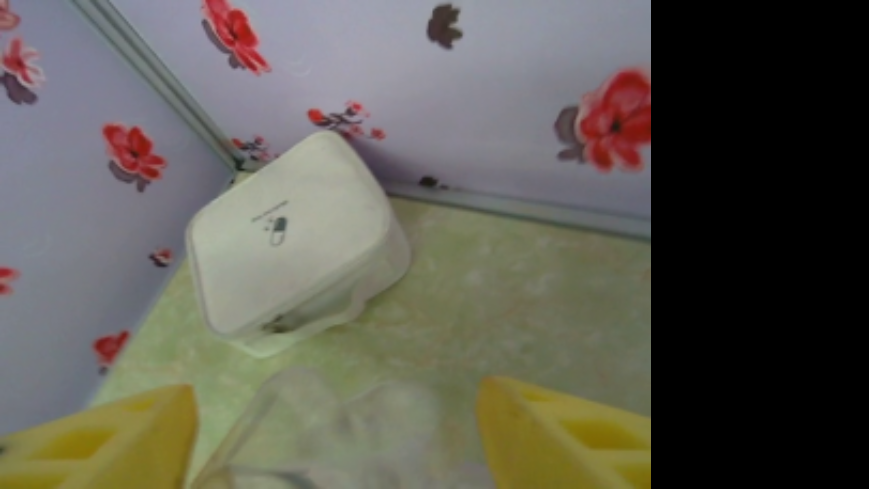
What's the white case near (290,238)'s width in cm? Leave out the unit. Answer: 25.4
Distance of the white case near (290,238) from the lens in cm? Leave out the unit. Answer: 47.0
